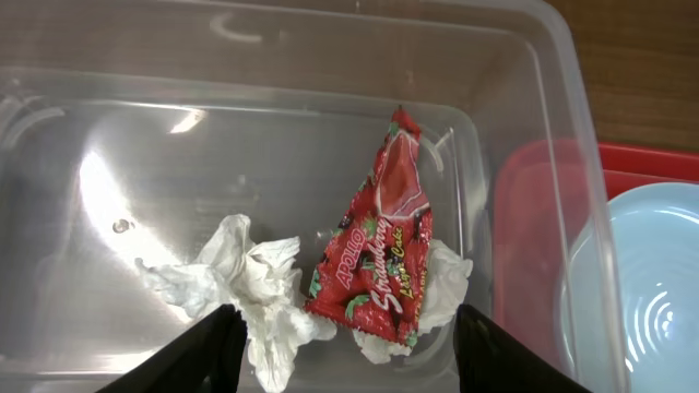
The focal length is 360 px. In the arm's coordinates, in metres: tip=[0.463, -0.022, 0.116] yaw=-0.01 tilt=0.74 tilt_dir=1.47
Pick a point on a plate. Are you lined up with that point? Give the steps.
Plate: pixel (653, 212)
Going straight down, the gripper lands at: (334, 313)
Error right in the picture ≈ 0.222 m
Error up in the picture ≈ 0.065 m
Picture right, in the arm's axes = (cos(yaw), sin(yaw)) = (cos(-0.01), sin(-0.01)) = (1.000, -0.010)
Picture up, in the arm's axes = (-sin(yaw), cos(yaw)) = (0.010, 1.000)
Move = error right * picture right + error up * picture up = 0.222 * (1.000, -0.010) + 0.065 * (0.010, 1.000) = (0.223, 0.063) m
New position = tip + move = (0.463, -0.022) + (0.223, 0.063) = (0.686, 0.041) m
Length of the move = sqrt(0.223^2 + 0.063^2) = 0.232 m
Lined up (within 0.02 m)? 0.232 >= 0.02, so no
